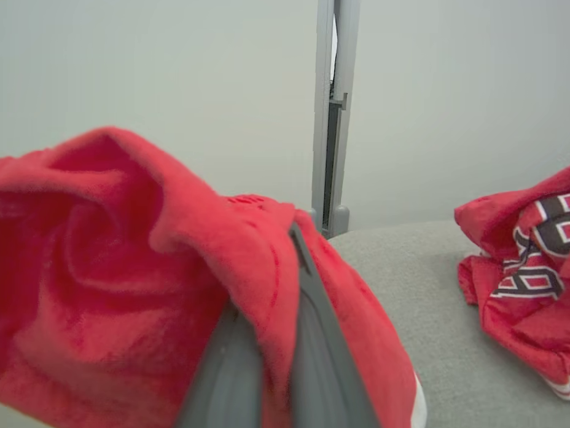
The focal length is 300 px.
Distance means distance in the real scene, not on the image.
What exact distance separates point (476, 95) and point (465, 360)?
0.622 m

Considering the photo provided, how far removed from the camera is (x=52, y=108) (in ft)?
1.760

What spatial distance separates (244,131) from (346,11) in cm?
29.0

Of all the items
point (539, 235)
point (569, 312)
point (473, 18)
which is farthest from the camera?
point (473, 18)

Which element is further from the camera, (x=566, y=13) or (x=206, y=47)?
(x=566, y=13)

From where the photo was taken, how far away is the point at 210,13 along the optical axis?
1.678 ft

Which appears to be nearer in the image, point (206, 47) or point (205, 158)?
point (206, 47)

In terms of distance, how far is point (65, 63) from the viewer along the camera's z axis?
50.8 centimetres

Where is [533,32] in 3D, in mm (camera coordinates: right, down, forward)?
(515, -376, 600)

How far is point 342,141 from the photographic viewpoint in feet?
2.163

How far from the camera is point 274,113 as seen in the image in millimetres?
608

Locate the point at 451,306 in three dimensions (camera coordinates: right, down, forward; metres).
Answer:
(0.159, 0.088, 0.285)

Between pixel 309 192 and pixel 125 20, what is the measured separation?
480mm

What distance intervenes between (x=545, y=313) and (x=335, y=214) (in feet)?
1.755

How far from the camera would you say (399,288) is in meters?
0.318

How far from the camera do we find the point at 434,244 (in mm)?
384

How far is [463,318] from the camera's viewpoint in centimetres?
27.0

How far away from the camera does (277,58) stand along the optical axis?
1.842ft

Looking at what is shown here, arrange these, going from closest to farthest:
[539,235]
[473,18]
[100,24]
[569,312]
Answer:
1. [569,312]
2. [539,235]
3. [100,24]
4. [473,18]

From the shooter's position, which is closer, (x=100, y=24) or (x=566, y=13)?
(x=100, y=24)

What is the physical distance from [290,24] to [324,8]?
0.219ft

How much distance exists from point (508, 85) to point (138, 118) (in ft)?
2.569

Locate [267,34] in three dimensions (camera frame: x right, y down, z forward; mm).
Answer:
(-32, -327, 540)
